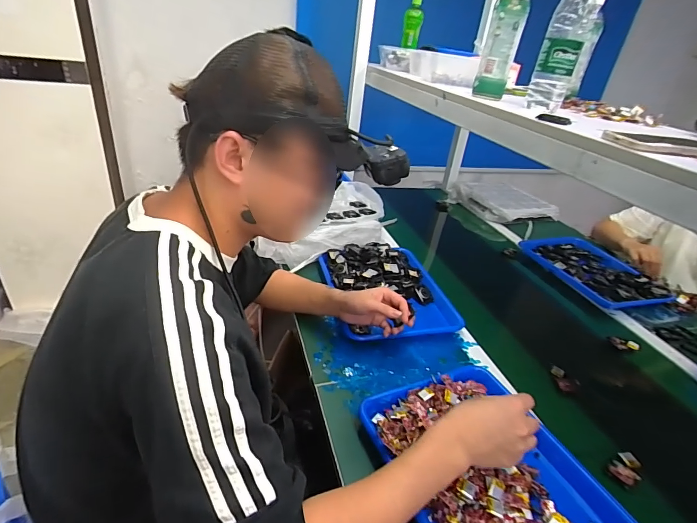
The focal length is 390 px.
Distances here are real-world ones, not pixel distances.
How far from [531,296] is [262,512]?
2.940 feet

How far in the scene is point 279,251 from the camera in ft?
2.896

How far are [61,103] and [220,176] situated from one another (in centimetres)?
114.1

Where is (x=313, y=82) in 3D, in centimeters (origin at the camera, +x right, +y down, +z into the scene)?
(-3.9, -19.7, 43.0)

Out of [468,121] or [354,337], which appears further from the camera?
[468,121]

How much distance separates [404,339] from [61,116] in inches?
50.39

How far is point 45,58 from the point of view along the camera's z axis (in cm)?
116.2

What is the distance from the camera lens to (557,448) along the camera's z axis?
0.535m

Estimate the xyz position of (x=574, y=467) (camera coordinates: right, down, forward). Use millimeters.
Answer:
(297, 271, 515)

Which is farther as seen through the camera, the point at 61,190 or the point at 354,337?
the point at 61,190

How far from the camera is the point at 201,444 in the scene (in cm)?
35.3

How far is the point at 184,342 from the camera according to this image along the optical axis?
1.177ft

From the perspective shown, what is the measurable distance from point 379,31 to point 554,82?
3.858 feet

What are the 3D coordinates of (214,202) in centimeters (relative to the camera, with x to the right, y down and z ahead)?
(-16.1, -7.1, 47.1)

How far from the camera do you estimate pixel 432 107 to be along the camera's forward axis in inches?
34.60

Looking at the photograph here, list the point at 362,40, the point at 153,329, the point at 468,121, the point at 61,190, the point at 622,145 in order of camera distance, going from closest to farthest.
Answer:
1. the point at 153,329
2. the point at 622,145
3. the point at 468,121
4. the point at 362,40
5. the point at 61,190

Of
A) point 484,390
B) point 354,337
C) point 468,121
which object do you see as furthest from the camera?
point 468,121

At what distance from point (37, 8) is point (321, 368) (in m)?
1.280

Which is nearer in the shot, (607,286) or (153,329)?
(153,329)

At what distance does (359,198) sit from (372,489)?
30.30 inches

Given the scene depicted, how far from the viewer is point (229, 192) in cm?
46.1

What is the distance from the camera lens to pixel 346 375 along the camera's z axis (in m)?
0.657

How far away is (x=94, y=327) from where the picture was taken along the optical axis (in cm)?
36.5
